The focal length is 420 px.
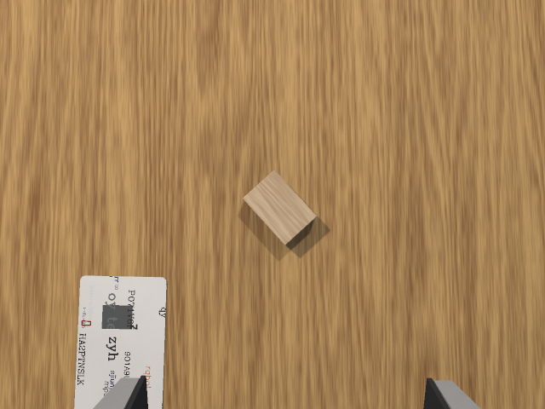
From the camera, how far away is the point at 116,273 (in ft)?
0.850

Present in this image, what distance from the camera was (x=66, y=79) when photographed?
267 millimetres

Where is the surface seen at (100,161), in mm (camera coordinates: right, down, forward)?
(-109, -27, 264)

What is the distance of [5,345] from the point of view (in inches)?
10.15

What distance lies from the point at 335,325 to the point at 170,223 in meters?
0.120

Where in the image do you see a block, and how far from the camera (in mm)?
(279,207), 246 mm

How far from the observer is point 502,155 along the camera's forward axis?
0.849 ft

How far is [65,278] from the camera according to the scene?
260 mm

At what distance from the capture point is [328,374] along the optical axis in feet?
0.830

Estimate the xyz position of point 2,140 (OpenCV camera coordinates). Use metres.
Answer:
(-0.173, -0.041, 0.266)

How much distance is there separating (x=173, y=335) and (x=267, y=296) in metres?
0.063

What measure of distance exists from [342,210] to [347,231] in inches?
0.51

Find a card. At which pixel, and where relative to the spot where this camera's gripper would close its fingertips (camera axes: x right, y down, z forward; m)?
(120,336), offset (-0.098, 0.020, 0.128)

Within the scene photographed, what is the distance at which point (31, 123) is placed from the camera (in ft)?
0.873

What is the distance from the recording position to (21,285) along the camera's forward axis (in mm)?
260

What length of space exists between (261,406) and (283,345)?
39 mm
